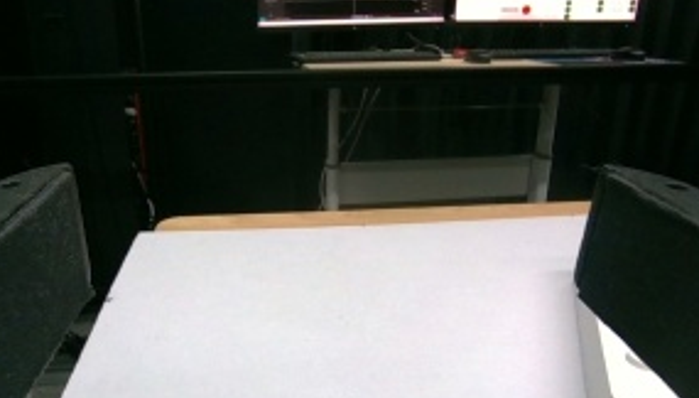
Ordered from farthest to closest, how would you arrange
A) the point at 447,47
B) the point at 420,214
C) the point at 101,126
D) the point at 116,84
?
the point at 447,47 → the point at 101,126 → the point at 116,84 → the point at 420,214

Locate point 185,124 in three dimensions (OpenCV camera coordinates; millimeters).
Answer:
(-666, -302, 2101)

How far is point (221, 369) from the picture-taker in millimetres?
279

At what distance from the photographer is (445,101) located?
7.791 feet

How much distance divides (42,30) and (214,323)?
3.842 ft

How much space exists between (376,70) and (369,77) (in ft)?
0.093

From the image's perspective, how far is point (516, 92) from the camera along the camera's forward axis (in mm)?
2400

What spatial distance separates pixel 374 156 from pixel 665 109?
1330 millimetres

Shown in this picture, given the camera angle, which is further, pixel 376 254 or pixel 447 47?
pixel 447 47

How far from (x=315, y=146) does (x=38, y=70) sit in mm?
1149

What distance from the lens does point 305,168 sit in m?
2.168

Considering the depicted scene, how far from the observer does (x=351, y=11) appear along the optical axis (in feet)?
5.717

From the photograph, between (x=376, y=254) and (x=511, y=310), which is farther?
(x=376, y=254)

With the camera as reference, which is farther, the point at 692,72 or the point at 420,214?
the point at 692,72

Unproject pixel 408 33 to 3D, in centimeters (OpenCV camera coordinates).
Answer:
(19.1, -55.4, 182.6)

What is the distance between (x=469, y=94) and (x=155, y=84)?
1.576 metres

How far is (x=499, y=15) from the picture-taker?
183.3 centimetres

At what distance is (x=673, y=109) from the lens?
2553mm

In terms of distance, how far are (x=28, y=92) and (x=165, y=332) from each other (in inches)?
40.36

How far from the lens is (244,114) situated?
6.895 ft

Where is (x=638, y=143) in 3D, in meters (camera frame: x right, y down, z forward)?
(1.312, -0.251, 2.586)

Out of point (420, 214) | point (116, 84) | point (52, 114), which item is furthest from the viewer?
point (52, 114)

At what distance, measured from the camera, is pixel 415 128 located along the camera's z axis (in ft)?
7.893
